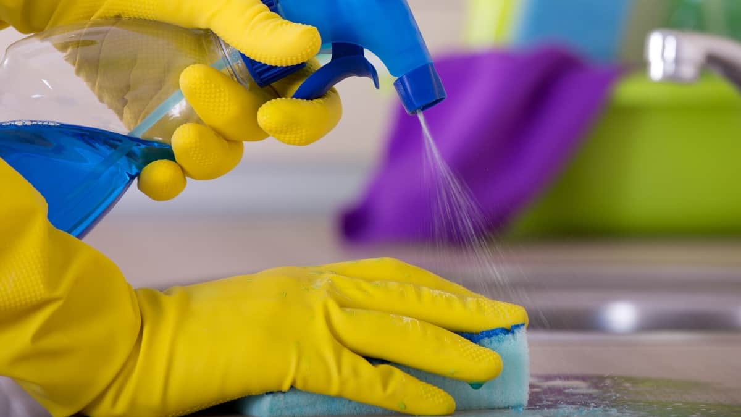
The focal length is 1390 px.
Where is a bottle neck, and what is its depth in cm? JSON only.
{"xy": [233, 62], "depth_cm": 60.2}
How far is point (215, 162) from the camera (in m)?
0.617
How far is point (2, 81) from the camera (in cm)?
62.1
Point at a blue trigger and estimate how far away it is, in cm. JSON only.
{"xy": [337, 71], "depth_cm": 59.5}
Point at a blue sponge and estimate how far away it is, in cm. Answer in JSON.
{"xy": [459, 390], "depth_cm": 56.6}
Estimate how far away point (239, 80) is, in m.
0.606
